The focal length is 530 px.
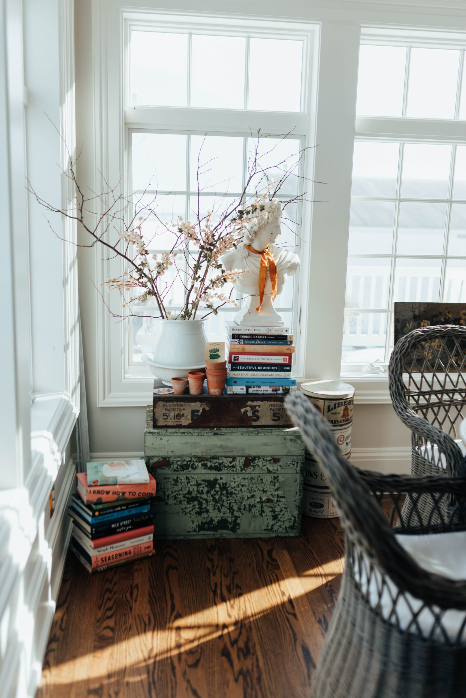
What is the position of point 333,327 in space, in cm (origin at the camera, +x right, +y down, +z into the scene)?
(54, -12, 286)

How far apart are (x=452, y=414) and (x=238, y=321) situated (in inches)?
57.0

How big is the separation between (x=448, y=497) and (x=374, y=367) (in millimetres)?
1349

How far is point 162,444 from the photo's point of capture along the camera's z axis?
7.54 ft

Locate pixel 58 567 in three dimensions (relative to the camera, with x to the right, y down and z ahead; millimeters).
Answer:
(-680, 850, 2057)

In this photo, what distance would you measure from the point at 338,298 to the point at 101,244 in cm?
126

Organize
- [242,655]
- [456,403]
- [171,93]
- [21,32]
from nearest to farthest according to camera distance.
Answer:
1. [21,32]
2. [242,655]
3. [456,403]
4. [171,93]

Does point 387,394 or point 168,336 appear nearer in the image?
point 168,336

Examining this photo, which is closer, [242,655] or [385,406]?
[242,655]

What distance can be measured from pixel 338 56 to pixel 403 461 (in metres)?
2.19

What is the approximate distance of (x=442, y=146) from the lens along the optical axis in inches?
116

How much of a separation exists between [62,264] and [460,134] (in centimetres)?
221

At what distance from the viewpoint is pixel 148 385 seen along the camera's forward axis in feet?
9.18

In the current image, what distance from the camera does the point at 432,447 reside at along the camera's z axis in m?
2.04

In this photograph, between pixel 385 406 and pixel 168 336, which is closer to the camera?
pixel 168 336

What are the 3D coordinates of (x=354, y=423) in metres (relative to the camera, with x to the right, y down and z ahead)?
(0.69, 0.42, 2.98)

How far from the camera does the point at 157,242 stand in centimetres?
278

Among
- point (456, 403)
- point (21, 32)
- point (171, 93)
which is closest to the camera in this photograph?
point (21, 32)

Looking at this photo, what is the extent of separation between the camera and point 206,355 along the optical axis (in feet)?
7.73

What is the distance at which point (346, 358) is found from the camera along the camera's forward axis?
3.04m

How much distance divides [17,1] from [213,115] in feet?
4.72

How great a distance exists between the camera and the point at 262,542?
238 cm

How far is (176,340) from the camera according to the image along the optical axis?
2.38 meters
